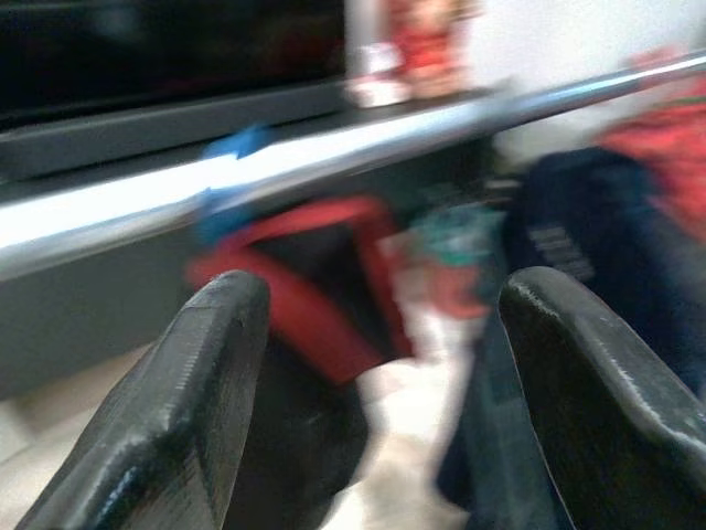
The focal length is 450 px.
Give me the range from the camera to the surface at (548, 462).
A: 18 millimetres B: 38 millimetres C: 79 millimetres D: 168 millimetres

C: 79 millimetres

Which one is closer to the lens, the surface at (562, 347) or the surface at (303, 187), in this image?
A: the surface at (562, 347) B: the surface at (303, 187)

A: the surface at (562, 347)

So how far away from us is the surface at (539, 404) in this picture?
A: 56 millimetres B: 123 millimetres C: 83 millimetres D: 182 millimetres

C: 83 millimetres

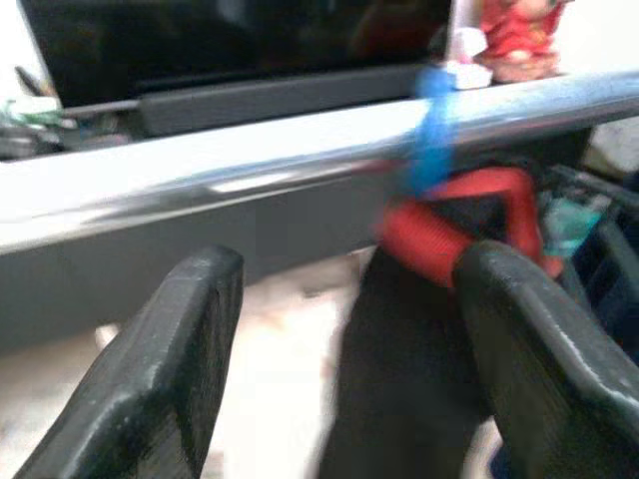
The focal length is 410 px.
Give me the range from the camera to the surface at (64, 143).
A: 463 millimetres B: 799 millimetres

B: 799 millimetres

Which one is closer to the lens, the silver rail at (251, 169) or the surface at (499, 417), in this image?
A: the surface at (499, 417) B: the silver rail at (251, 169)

A: the surface at (499, 417)

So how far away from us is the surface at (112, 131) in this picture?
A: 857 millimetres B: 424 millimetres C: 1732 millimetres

A: 857 millimetres

